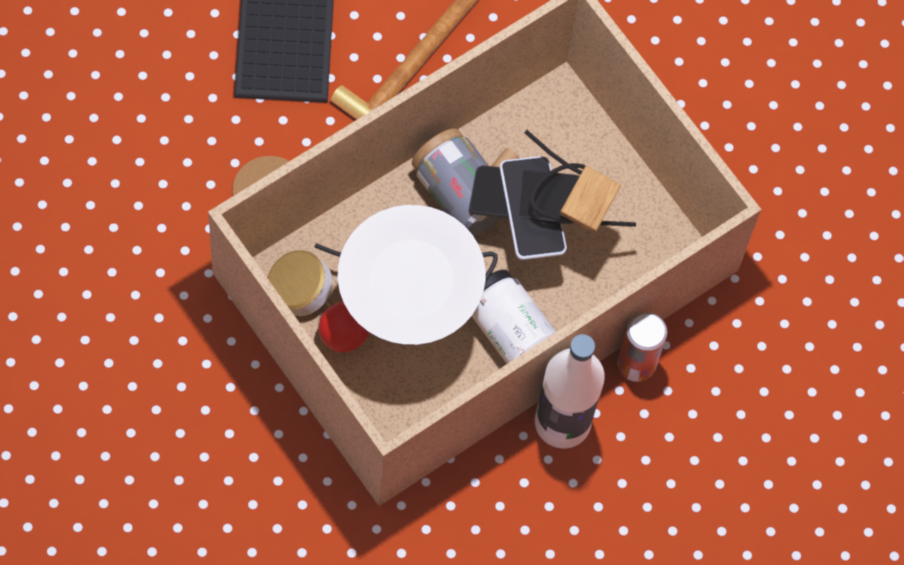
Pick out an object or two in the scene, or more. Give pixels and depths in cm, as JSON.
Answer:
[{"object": "block", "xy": [590, 199], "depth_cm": 392.3}, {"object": "jar", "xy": [510, 316], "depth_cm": 394.8}]

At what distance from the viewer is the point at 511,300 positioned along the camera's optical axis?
395.6 centimetres

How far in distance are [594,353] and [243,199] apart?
518mm

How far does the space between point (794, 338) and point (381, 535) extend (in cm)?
63.0

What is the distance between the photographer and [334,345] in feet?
12.983

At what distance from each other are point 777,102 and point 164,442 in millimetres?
987

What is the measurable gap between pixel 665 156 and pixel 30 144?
875 mm

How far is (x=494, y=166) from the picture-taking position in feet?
13.402

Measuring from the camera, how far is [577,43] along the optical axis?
4.092m

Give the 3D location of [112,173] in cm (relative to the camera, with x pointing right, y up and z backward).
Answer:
(-46.8, 15.0, -408.3)

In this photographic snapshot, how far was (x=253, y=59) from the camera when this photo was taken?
4136mm

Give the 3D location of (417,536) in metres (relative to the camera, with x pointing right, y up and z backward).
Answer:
(-0.046, -0.336, -3.917)

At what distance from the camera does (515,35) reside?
3.957 m

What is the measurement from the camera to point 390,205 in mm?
4082

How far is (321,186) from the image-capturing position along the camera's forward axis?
3977mm
